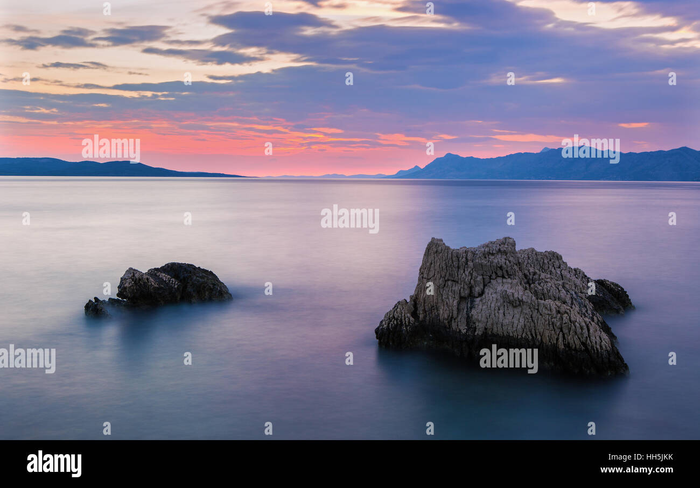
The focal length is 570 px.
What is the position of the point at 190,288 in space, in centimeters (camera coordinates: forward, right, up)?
(2009, -564, -158)

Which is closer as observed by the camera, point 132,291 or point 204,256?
point 132,291

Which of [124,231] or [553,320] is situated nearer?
[553,320]

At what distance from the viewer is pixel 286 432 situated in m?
10.6

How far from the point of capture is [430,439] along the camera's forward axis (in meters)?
10.5

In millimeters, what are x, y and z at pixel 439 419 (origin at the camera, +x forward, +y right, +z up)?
(11266, 1782, -3489)

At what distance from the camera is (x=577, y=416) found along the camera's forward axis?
11188 mm

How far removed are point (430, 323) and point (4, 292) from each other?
1679cm

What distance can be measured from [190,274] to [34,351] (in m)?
6.31

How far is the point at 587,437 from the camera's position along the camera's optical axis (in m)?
10.6

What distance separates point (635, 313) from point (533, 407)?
364 inches

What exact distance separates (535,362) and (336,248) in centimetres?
2229

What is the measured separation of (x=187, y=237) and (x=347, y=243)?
40.1 ft

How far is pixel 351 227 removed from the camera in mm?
51031

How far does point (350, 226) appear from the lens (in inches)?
2120

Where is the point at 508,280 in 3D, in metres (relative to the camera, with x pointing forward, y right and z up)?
(14.71, 4.10, -0.95)

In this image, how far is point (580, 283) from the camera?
16.5 metres

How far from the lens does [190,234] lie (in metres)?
43.2

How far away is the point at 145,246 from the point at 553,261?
2617cm

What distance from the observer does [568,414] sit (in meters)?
11.3
